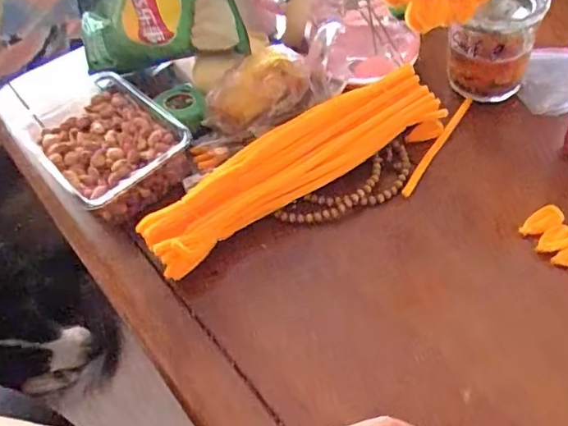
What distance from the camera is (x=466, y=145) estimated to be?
0.506m

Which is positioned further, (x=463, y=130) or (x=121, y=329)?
(x=121, y=329)

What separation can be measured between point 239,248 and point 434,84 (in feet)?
1.050

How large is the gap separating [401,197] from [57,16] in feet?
2.731

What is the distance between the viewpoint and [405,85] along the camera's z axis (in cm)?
51.3

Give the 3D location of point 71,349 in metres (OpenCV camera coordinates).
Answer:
(-0.344, 0.223, 0.907)

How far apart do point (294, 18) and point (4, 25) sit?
73.5cm

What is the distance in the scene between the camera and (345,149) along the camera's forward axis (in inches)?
18.73

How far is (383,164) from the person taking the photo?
0.495 meters

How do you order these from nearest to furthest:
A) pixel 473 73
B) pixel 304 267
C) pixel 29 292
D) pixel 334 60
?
pixel 304 267 < pixel 473 73 < pixel 334 60 < pixel 29 292

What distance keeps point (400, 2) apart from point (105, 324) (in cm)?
78.1

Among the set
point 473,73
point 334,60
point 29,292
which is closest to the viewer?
point 473,73

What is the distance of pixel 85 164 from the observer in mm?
515

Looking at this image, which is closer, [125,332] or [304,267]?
[304,267]

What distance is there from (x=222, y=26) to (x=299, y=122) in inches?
5.50

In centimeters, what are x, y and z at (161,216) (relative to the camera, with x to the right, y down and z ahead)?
(-10.0, 0.3, 44.6)

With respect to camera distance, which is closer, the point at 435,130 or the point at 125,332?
the point at 435,130

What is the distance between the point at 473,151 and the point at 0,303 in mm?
750

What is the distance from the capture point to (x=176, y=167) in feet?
1.661

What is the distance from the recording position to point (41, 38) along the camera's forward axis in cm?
109.9

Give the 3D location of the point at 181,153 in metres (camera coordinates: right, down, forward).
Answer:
(-0.094, -0.056, 0.504)

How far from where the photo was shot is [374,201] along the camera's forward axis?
47.5 cm

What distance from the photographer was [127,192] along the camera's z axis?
48.7cm
